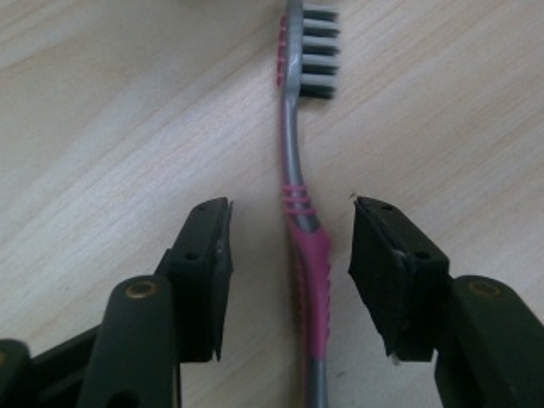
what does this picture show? a pink and grey toothbrush lies on a light wood-grain surface between the two black jaws of a gripper.
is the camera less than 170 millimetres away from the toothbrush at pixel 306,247 Yes
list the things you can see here toothbrush, black gripper fingers, wood-grain surface
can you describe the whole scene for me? a toothbrush with a pink and grey handle and dark and light bristles is lying on a pale wood-grain surface. the black fingers of a gripper are open on either side of it. nothing else is on the surface around it.
